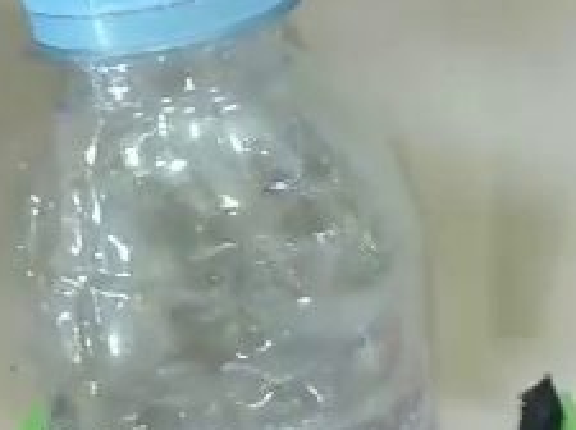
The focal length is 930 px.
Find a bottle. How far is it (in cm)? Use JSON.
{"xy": [226, 275], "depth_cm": 10.5}
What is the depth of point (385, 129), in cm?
14.0
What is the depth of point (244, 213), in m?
0.10
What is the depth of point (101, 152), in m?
0.10
